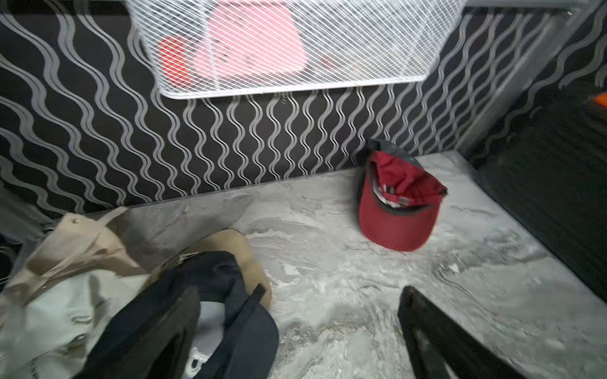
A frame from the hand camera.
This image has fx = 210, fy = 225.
Input: how far away is the spot at [522, 82] from the camera in this shot
Use centimeters. Answer in a sentence.
Output: In camera coordinates, the spot at [522, 82] has a depth of 56.3 centimeters.
Input: is the spot at [176, 174] nearer to camera compared to the spot at [95, 116]
Output: nope
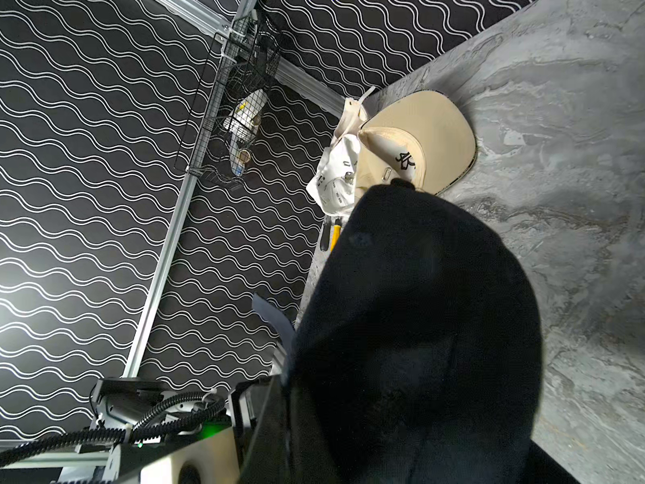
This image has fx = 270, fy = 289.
Input: how far away is the spot at [176, 85] from the camera in this shot
Use centimeters. Answer in a sentence.
Output: In camera coordinates, the spot at [176, 85] has a depth of 64.5 centimeters.
Input: is the spot at [585, 344] nearer to camera compared to the spot at [113, 161]
Output: yep
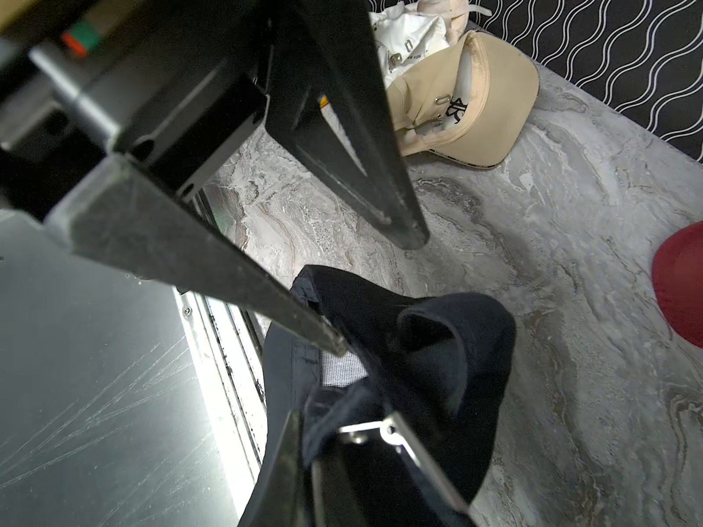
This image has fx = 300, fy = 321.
Input: how far away is the spot at [491, 63] from the camera in this shot
Use centimeters. Answer in a sentence.
Output: In camera coordinates, the spot at [491, 63] has a depth of 50.4 centimeters.
Input: is the spot at [132, 358] nearer to camera compared to the spot at [563, 40]
Output: yep
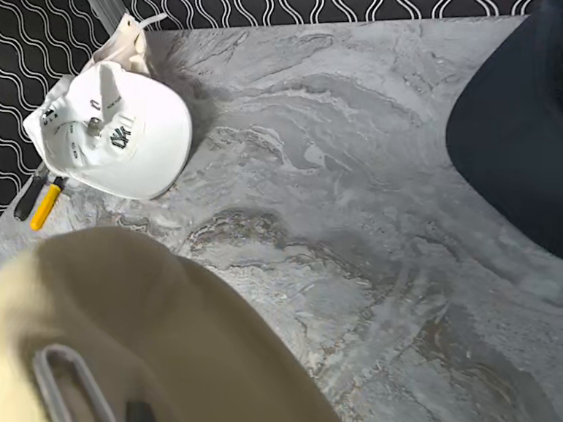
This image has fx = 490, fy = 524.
Input: how far away is the spot at [253, 149] from the camera in this shot
Use centimeters. Answer in a sentence.
Output: In camera coordinates, the spot at [253, 149] has a depth of 64.6 centimeters.
Input: is the spot at [272, 144] nearer to camera compared to the spot at [33, 10]
Output: yep
